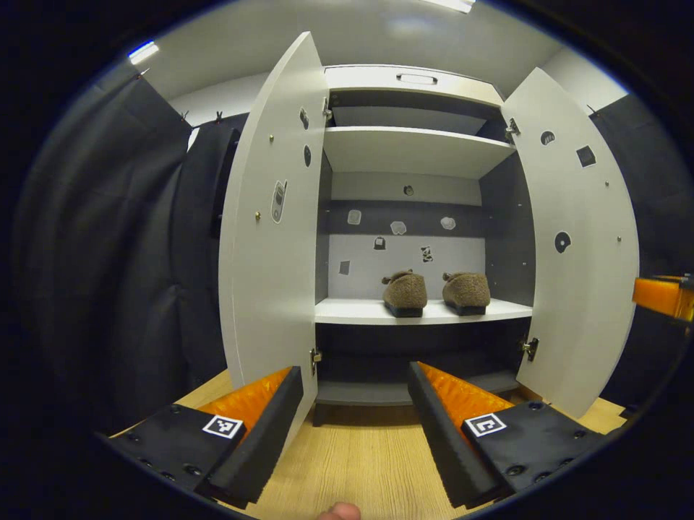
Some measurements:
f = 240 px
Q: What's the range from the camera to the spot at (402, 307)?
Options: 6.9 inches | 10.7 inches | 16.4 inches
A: 16.4 inches
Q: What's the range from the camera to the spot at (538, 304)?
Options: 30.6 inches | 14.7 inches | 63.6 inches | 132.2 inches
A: 14.7 inches
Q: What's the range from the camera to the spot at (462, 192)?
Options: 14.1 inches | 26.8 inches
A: 26.8 inches
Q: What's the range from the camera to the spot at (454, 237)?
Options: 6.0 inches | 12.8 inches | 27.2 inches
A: 27.2 inches
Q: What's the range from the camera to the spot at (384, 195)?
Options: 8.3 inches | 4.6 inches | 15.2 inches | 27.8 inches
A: 27.8 inches
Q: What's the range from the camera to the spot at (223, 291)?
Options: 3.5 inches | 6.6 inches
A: 6.6 inches
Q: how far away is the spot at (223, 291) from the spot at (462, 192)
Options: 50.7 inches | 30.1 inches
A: 30.1 inches
